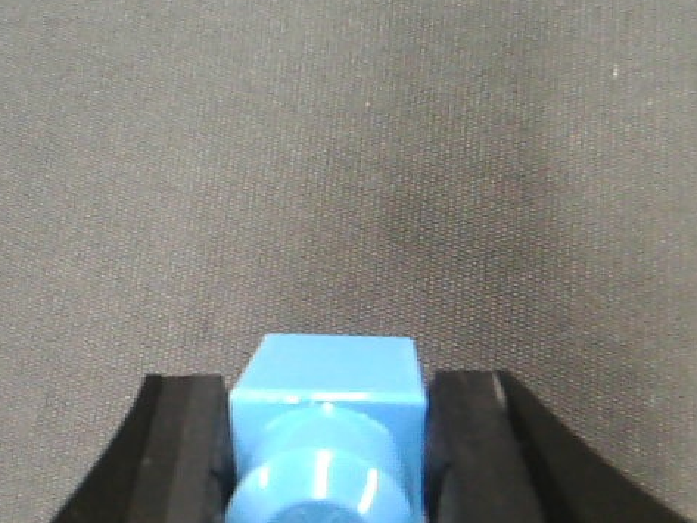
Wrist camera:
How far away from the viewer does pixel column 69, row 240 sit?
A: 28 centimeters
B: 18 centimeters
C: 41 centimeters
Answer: A
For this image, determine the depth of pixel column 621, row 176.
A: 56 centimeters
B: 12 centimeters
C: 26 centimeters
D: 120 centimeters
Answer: C
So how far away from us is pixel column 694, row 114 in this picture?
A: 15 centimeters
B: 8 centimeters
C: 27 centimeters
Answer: C
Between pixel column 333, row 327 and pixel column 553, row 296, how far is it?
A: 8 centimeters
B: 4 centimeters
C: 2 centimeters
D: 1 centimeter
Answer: A
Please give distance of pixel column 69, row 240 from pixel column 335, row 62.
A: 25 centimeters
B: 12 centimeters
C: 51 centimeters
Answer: B
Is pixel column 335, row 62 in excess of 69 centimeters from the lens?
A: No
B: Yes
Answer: A
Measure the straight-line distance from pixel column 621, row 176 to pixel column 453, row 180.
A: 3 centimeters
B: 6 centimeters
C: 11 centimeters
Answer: B
